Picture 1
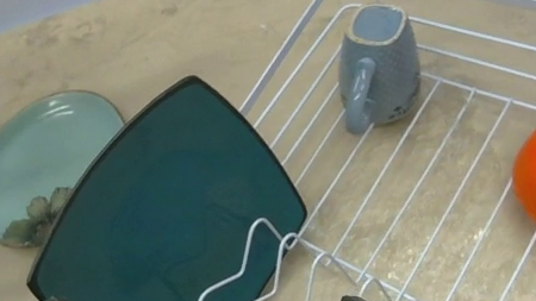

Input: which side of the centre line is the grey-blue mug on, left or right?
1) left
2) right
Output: 2) right
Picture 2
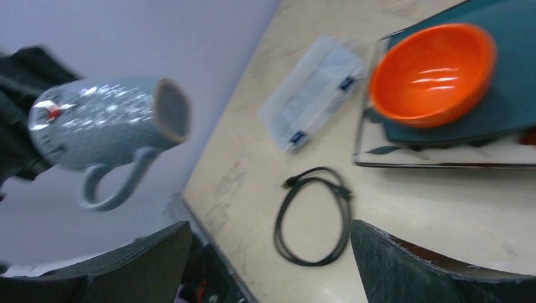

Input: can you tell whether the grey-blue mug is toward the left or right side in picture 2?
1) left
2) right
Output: 1) left
